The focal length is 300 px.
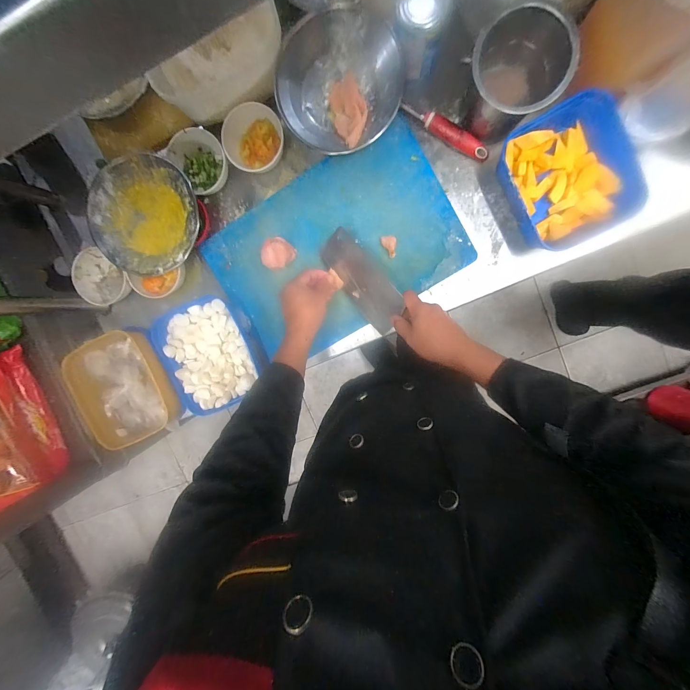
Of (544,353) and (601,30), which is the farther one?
(544,353)

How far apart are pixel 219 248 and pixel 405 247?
1.175 feet

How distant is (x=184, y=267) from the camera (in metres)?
0.595

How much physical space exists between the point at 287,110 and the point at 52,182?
511 mm

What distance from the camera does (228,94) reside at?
0.508m

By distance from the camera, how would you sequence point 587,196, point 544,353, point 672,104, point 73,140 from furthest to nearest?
point 544,353 → point 73,140 → point 587,196 → point 672,104

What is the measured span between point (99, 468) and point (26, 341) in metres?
0.270

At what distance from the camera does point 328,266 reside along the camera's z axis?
1.803ft

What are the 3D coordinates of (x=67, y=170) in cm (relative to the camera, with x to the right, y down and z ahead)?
(-55.6, -35.0, 60.2)

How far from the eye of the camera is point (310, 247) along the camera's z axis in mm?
567

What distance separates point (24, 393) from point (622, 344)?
1941mm

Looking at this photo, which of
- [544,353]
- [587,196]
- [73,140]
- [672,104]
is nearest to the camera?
[672,104]

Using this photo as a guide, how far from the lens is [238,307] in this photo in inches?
23.68

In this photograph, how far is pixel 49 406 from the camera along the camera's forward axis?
56.0cm

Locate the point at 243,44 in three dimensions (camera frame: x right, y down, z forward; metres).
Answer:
(-0.168, -0.498, 0.494)

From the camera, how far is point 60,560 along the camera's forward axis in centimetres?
58.2

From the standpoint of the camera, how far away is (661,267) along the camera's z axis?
1.266m

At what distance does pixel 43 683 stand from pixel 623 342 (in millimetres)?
2030

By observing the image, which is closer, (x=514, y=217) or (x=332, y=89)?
(x=332, y=89)

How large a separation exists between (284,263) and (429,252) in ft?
0.873

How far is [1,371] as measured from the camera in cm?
51.4

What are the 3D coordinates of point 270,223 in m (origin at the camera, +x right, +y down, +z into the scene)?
(-0.140, -0.230, 0.566)

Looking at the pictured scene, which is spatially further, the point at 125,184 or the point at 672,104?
the point at 125,184
